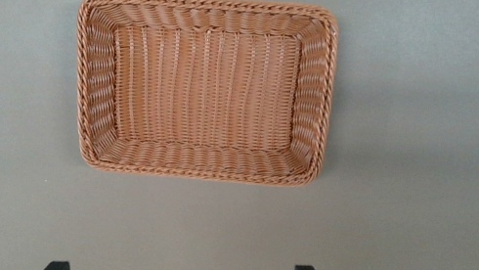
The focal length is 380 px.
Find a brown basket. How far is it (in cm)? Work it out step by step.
Pixel: (203, 7)
Opposite edges: (78, 78), (331, 98)
Size in pixels = √((331 - 78)² + (98 - 78)²) = 254 px
True size ≈ 34.4 cm
Distance from the camera = focal length × true size / size in pixels = 380 × 34.4 / 254 = 51.5 cm
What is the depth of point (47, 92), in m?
0.588
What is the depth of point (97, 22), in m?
0.524
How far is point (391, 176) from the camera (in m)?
0.594
